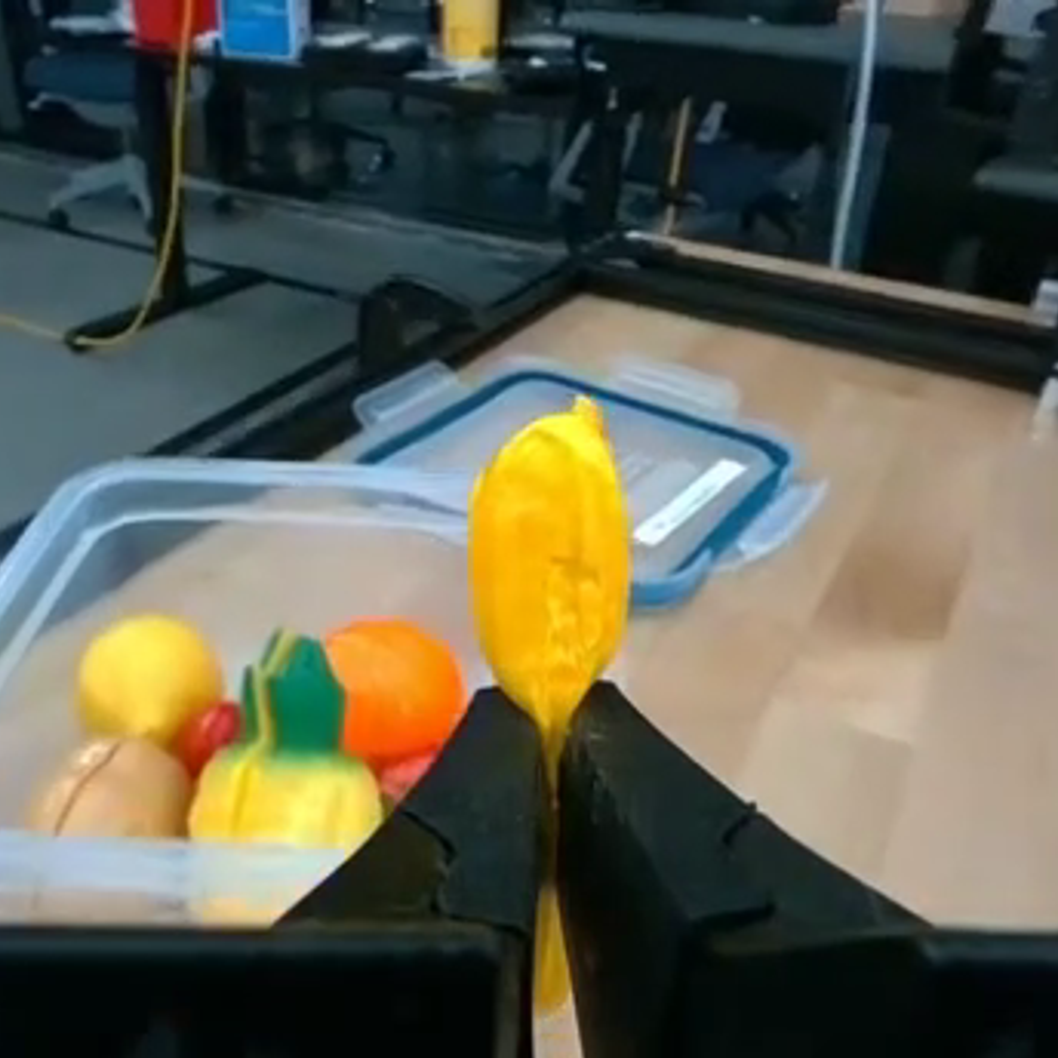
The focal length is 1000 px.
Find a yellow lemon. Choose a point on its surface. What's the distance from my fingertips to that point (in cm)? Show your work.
Where the fingertips would meet: at (544, 737), depth ≈ 11.0 cm
Yellow lemon: at (152, 675), depth ≈ 28.4 cm
Ahead = object depth - fingertip depth = 28.4 - 11.0 = 17.4 cm
Right of the fingertips ≈ -9.6 cm
Down from the fingertips ≈ 1.3 cm
Total distance = √(ahead² + right² + down²) = √(17.4² + (-9.6)² + 1.3²) = 19.9 cm
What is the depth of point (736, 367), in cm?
60.1
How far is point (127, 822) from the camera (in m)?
0.239
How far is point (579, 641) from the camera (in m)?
0.096
